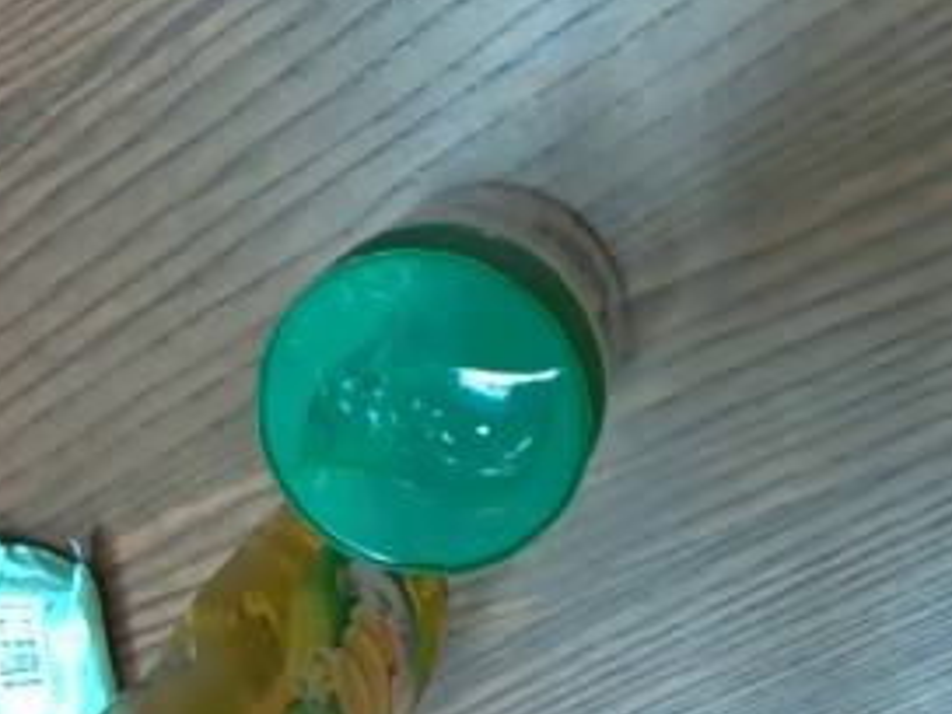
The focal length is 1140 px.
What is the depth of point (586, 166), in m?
0.284
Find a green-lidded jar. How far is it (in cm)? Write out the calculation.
Position in the image: (439, 355)
Edge pixels: (336, 262), (568, 495)
Apparent size = √((568 - 336)² + (495 - 262)²) = 329 px
Real size ≈ 6.1 cm
Depth = focal length × real size / apparent size = 1140 × 6.1 / 329 = 21.1 cm
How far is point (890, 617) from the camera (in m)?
0.298
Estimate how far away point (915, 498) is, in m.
0.291
